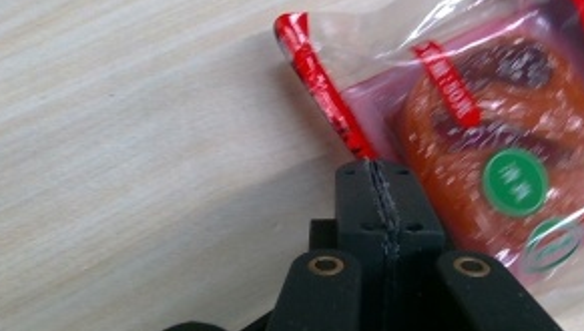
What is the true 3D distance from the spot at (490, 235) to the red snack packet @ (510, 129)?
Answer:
roughly 1.6 inches
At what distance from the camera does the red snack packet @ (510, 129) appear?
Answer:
roughly 4.7 inches
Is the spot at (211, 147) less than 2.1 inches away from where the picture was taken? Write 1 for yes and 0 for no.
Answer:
0
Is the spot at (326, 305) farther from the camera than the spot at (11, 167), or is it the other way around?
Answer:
the spot at (11, 167)
